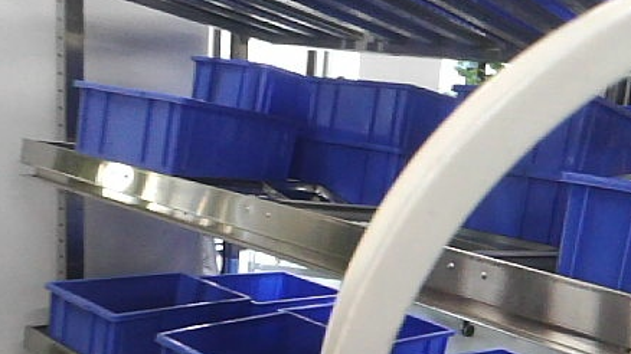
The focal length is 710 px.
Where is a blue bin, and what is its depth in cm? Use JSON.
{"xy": [108, 318], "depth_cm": 190.3}
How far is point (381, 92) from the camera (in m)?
1.320
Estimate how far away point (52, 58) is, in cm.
203.7
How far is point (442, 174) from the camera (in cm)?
8.6
